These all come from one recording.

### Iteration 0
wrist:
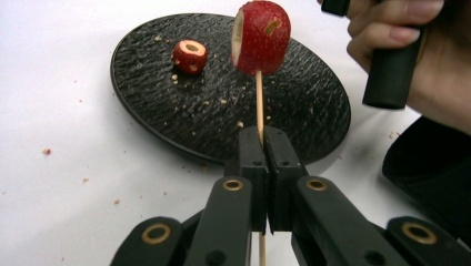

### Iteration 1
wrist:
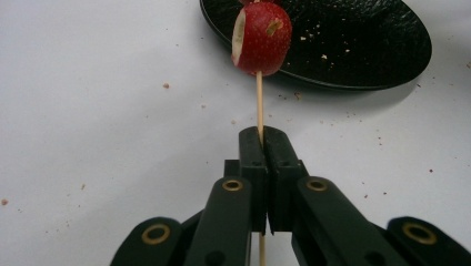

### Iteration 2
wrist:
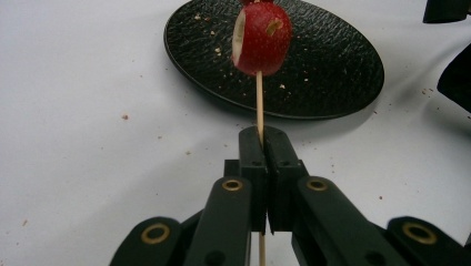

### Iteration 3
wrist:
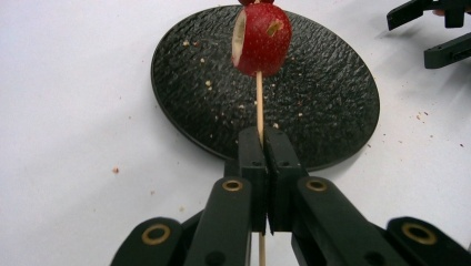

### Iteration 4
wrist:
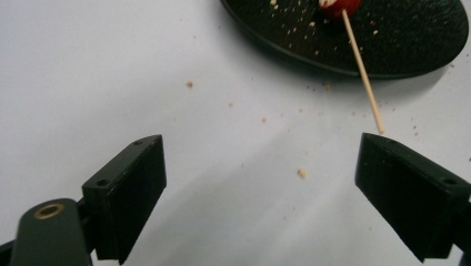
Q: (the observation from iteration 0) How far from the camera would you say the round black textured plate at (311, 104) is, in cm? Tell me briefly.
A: 22.1 cm from the camera.
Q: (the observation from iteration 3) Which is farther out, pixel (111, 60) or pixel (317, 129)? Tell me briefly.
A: Looks like pixel (111, 60).
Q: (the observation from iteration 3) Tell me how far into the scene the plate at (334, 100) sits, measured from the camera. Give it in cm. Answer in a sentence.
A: It's 22.5 cm away.
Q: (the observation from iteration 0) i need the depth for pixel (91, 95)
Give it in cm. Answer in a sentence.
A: That's 18.6 cm.
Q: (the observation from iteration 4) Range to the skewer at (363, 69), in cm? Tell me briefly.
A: Looks like 15.1 cm.
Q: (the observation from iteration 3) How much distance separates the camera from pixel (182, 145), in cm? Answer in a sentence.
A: It's about 19.2 cm away.
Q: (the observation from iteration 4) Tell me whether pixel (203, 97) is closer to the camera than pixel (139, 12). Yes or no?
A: Yes
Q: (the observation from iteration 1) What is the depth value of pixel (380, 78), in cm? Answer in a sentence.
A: Its depth is about 17.5 cm.
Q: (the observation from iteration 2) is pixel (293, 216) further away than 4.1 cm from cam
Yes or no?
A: Yes
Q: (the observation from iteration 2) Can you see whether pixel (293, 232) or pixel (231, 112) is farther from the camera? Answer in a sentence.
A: That would be pixel (231, 112).
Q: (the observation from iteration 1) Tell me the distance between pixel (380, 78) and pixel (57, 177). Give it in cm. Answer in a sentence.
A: That's roughly 21.6 cm.
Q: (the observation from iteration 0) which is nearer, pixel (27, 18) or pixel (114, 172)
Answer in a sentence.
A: Pixel (114, 172) is closest.
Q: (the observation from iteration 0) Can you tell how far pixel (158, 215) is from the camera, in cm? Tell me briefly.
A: 13.8 cm.
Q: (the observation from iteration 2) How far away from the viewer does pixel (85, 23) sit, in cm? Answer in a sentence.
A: Pixel (85, 23) sits about 24.6 cm away.
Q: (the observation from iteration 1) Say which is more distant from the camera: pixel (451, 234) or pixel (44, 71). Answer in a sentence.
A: Pixel (44, 71) is the more distant one.
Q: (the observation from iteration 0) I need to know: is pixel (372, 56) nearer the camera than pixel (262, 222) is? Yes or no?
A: No
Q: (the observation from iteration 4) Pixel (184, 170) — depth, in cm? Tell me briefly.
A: About 13.5 cm.
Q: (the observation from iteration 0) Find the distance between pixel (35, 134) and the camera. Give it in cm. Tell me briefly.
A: Approximately 15.4 cm.
